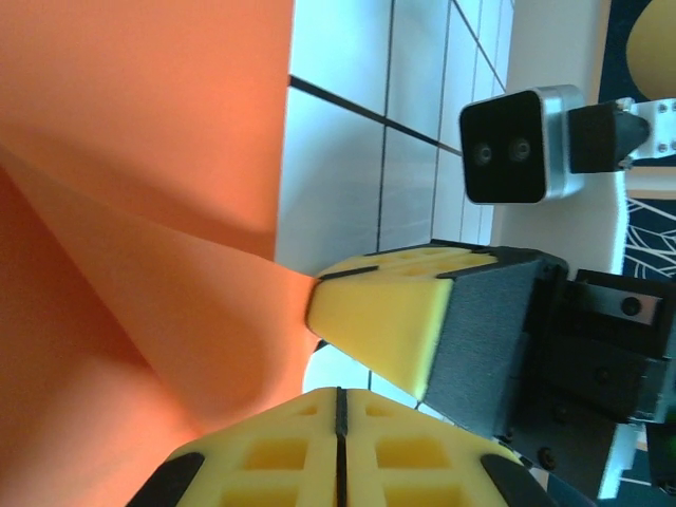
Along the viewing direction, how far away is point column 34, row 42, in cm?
~7.3 centimetres
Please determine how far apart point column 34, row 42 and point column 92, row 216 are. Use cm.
~3.1 centimetres
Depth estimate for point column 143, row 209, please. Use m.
~0.096 metres
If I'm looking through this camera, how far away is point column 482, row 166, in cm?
~17.2 centimetres
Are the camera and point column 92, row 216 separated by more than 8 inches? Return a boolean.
false
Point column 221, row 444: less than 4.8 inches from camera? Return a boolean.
true
